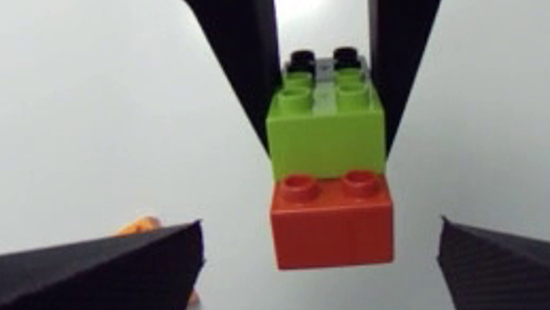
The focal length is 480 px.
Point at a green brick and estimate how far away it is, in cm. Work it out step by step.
Position in the image: (328, 130)
Edges: (268, 127), (382, 122)
Size in the image = sqrt((382 - 268)^2 + (127 - 122)^2) = 114 px
Real size: about 3.0 cm
Depth = focal length * real size / size in the image = 480 * 3.0 / 114 = 12.6 cm
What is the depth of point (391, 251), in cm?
12.1
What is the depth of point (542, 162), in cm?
31.1
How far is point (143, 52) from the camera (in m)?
0.350
